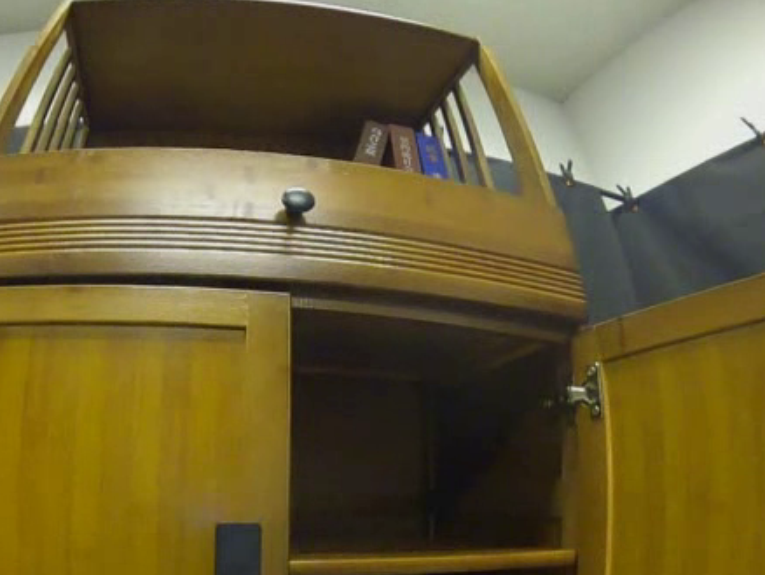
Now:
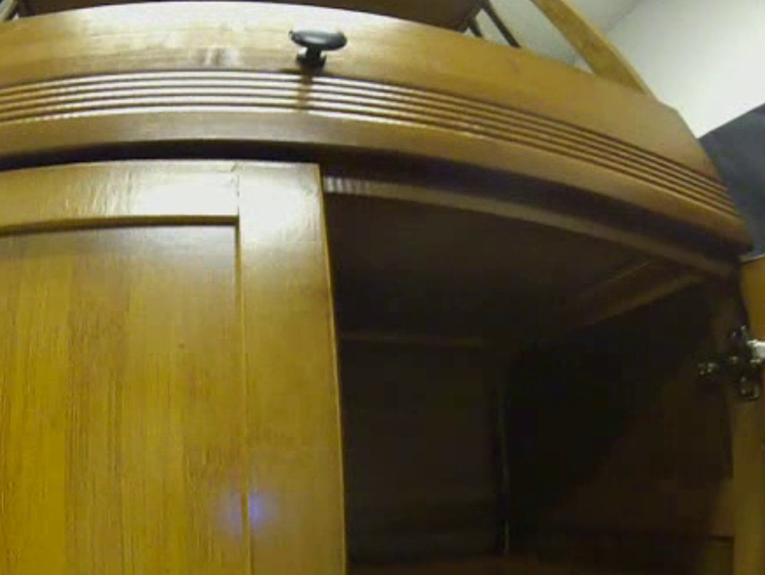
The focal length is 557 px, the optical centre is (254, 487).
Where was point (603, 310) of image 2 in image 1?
[492, 361]
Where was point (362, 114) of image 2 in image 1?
[319, 255]
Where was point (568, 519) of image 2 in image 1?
[469, 509]
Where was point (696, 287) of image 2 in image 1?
[543, 350]
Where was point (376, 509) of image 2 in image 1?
[331, 498]
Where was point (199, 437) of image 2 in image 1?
[218, 439]
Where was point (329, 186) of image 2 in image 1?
[296, 304]
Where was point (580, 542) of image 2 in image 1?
[476, 525]
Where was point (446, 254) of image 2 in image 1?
[369, 332]
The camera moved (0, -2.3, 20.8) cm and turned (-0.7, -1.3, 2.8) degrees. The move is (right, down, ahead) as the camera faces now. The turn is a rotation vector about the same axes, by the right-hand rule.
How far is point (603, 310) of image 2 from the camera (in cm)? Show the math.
Match in image 1: (492, 361)
Lens distortion: too large to triangulate
Depth ~ 35.0 cm
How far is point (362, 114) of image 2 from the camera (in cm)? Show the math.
Match in image 1: (319, 255)
Lens distortion: too large to triangulate
Depth ~ 19.7 cm
